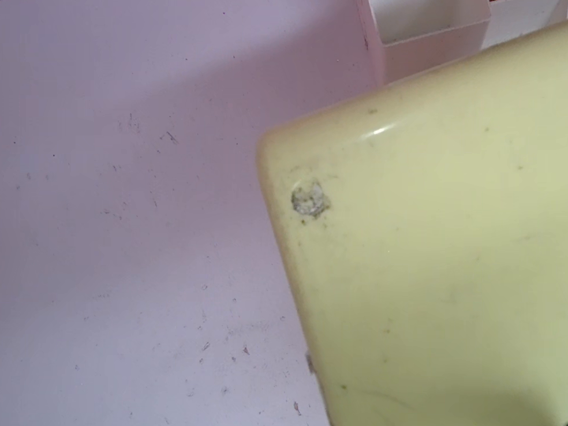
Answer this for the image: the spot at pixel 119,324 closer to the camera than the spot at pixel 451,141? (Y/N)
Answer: N
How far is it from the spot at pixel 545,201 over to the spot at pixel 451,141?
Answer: 3.2 cm
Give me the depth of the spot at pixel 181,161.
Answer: 39.7 cm
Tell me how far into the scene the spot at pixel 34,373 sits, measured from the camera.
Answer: 38.8 cm
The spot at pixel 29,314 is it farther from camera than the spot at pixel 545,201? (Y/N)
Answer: Y
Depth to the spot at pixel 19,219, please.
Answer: 42.5 cm
